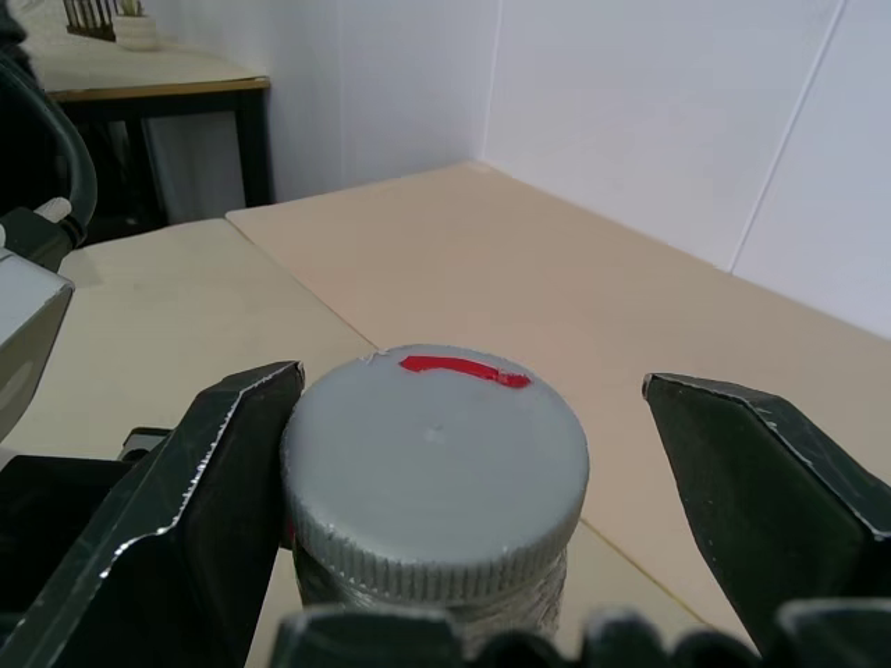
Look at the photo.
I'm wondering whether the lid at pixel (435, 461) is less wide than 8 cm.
yes
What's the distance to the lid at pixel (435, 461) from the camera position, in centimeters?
7.7 cm
